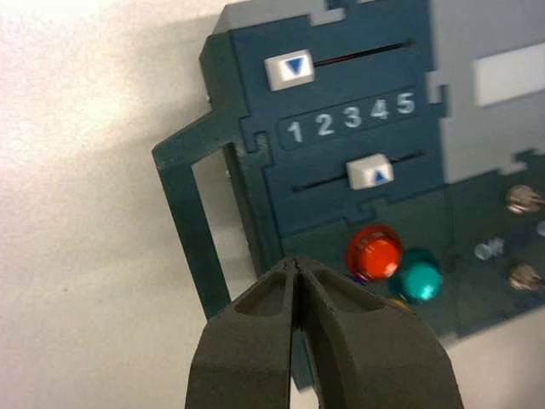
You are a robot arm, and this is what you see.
point (x=482, y=270) vs point (x=444, y=119) depth delta - 1.2 inches
farther item, point (x=93, y=136) vs point (x=230, y=342) - Point (x=93, y=136)
farther of point (x=255, y=352) and point (x=442, y=217) - Point (x=442, y=217)
